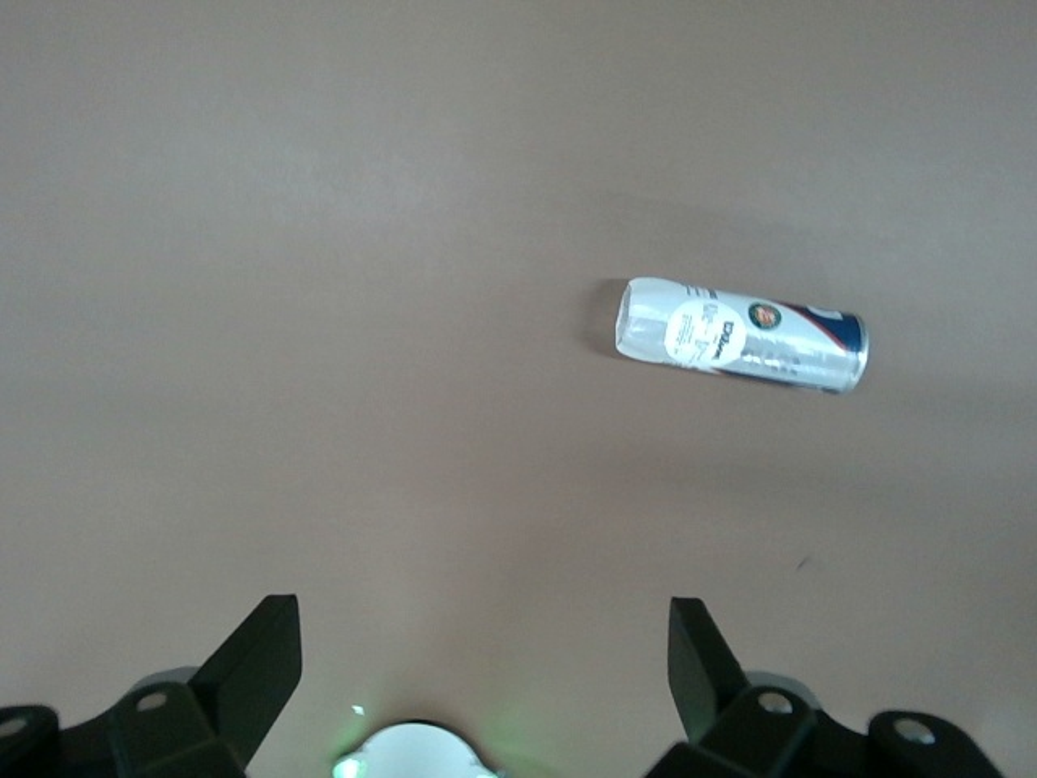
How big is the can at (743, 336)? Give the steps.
Actual span ≈ 22.3 cm
Edge pixels: (619, 314), (866, 359)
Span in pixels = √((866 - 619)² + (359 - 314)²) = 251 px
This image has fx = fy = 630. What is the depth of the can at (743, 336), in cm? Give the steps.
Distance = focal length × actual span / span in pixels = 630 × 22.3 / 251 = 56.0 cm
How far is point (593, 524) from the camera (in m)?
0.661
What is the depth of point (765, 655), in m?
0.689
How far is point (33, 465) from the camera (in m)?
0.661
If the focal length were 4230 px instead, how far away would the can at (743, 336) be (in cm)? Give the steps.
Distance = focal length × actual span / span in pixels = 4230 × 22.3 / 251 = 375.8 cm
